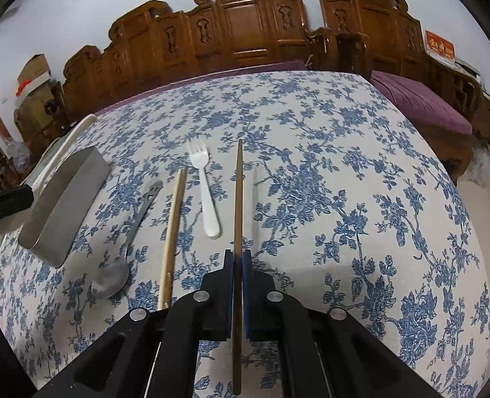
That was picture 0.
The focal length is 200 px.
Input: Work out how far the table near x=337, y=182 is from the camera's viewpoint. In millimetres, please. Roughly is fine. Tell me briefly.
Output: Around 200 mm.
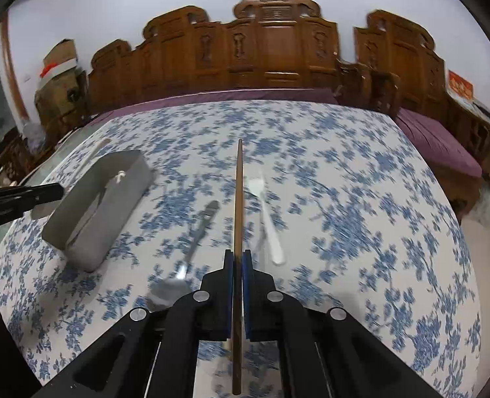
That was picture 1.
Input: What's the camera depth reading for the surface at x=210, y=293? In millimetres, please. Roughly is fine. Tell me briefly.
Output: That's 81 mm.
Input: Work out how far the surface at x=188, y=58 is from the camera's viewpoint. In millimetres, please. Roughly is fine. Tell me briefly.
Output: Somewhere near 1073 mm.
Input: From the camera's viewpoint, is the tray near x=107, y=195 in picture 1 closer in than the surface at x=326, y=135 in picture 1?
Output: Yes.
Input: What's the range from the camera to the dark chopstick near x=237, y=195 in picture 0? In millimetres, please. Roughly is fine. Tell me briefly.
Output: Maybe 159 mm.
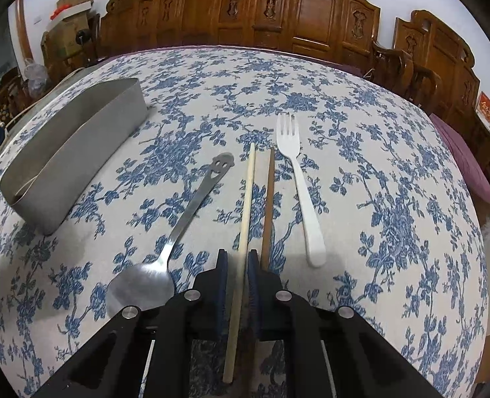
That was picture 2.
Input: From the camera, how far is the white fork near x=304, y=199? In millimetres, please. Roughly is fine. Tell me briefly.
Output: Somewhere near 152 mm.
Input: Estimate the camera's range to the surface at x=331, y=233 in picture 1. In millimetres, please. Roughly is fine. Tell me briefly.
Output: 219 mm from the camera.
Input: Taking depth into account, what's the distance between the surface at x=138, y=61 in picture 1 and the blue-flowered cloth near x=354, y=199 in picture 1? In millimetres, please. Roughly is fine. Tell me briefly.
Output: My estimate is 1686 mm.
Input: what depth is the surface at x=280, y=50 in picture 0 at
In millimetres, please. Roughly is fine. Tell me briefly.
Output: Maybe 897 mm.
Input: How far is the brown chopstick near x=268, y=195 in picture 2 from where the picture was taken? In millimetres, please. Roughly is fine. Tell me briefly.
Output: Roughly 159 mm.
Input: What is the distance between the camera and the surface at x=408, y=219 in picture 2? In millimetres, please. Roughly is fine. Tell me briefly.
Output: The surface at x=408, y=219 in picture 2 sits about 152 mm away.
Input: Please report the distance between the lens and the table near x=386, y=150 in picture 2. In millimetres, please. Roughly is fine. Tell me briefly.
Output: 213 mm, roughly.
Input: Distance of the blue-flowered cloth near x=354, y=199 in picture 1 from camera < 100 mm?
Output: No.
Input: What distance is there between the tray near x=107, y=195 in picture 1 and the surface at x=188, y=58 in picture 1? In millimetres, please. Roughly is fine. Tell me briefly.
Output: Close to 1279 mm.
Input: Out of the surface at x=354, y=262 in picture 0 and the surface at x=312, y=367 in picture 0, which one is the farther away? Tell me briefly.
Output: the surface at x=354, y=262 in picture 0
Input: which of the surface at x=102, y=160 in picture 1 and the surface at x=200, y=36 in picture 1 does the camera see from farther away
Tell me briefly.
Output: The surface at x=200, y=36 in picture 1 is farther.
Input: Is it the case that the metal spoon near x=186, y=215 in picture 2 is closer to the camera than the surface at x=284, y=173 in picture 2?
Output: Yes.
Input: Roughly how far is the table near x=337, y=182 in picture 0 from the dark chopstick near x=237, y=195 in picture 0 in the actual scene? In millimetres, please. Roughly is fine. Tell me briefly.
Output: approx 113 mm
